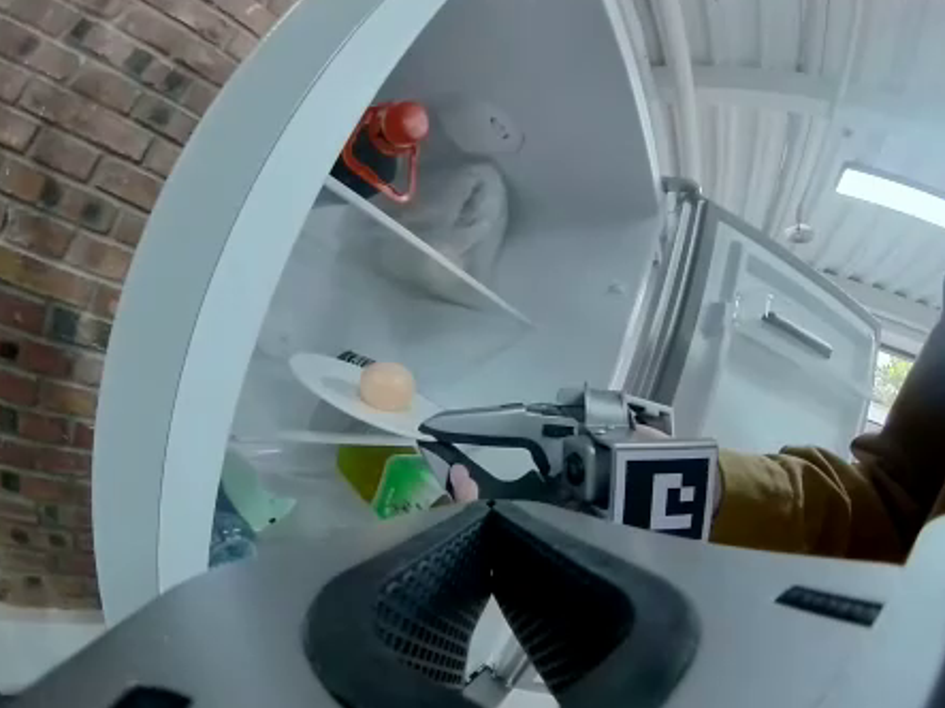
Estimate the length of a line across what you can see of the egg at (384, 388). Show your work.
Actual span ≈ 4.6 cm
Opposite edges: (359, 388), (414, 388)
Span in pixels = 414 - 359 = 55 px
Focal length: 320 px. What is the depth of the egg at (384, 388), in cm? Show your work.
Depth = focal length * actual span / span in pixels = 320 * 4.6 / 55 = 26.8 cm
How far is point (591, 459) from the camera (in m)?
0.153
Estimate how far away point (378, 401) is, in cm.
25.2
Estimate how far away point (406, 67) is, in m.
0.308
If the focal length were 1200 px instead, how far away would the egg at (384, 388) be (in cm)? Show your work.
Depth = focal length * actual span / span in pixels = 1200 * 4.6 / 55 = 100.4 cm
